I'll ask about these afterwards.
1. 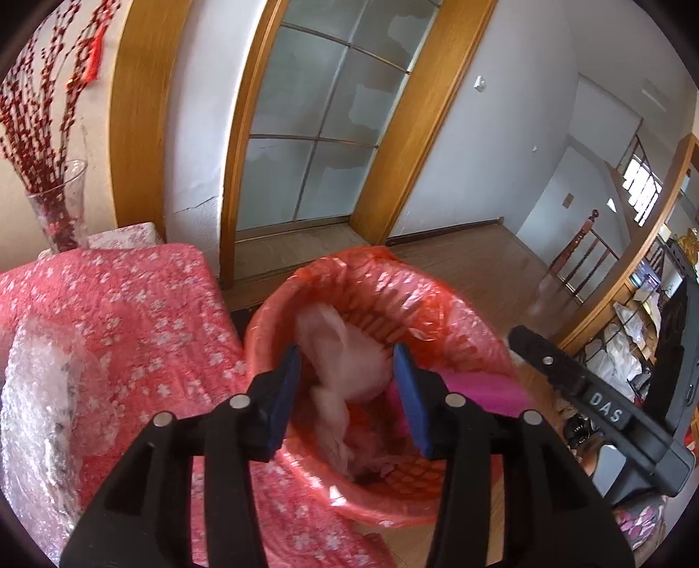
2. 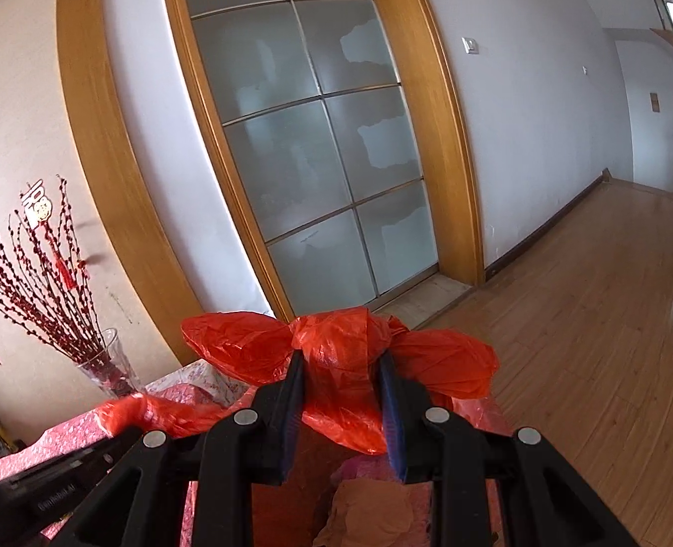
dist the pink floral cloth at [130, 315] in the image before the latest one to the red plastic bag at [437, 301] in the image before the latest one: 33.7 centimetres
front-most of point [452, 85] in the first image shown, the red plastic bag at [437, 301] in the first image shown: the red plastic bag at [437, 301] in the first image shown
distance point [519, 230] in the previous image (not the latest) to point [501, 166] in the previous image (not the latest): 259.1 centimetres
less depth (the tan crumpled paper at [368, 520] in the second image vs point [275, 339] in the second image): point [275, 339] in the second image
